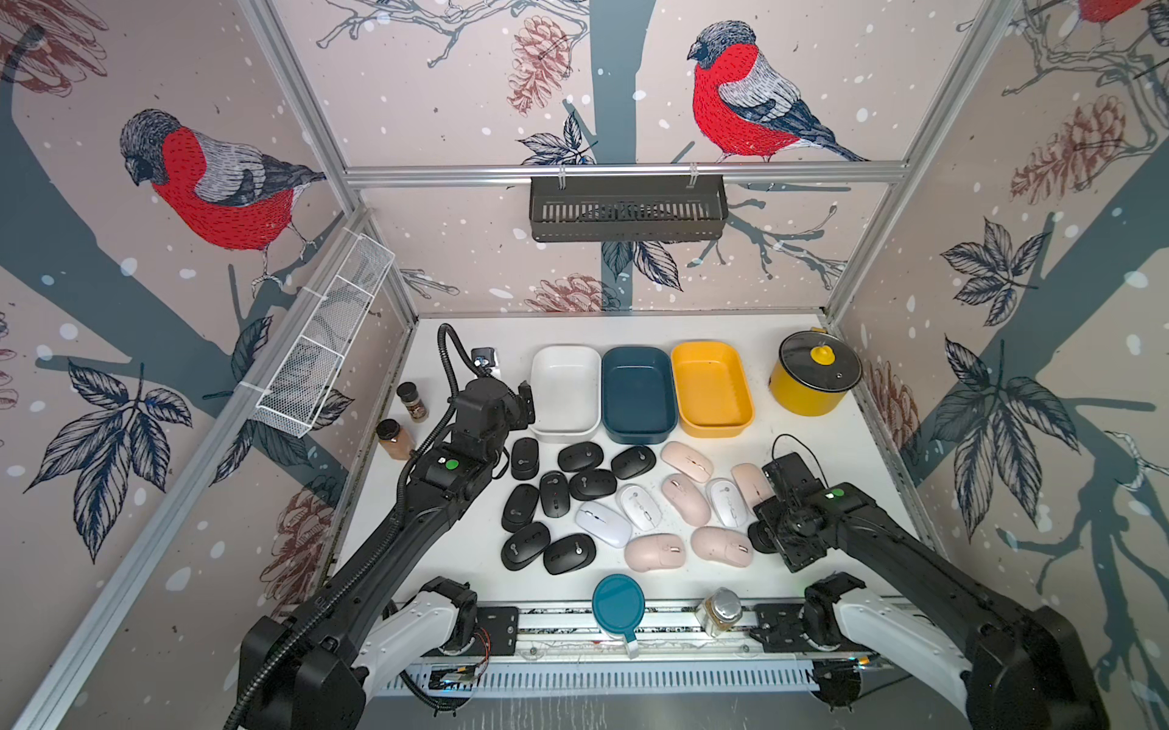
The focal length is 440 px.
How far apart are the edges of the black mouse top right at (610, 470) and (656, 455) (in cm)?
10.1
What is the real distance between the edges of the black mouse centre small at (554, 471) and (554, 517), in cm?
8.8
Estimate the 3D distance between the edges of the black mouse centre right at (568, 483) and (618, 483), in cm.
10.1
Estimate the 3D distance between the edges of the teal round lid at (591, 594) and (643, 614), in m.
0.088
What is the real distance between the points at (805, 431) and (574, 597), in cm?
60.9
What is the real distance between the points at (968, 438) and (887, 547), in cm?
41.9
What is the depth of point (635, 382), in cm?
107.6
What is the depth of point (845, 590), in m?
0.650
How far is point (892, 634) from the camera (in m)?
0.554
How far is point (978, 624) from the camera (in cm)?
42.6
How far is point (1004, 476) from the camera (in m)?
0.719
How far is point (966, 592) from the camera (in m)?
0.456
